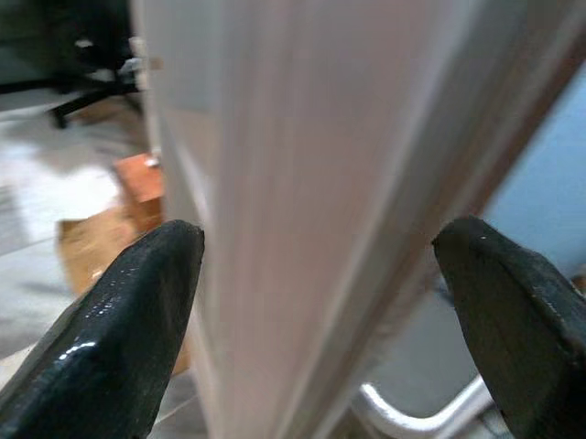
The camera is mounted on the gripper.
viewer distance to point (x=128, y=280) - 6.6cm
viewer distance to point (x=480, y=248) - 8.2cm
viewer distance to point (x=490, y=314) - 7.7cm
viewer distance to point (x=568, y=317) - 6.0cm
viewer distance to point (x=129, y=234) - 100.7cm
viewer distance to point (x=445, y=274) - 10.0cm
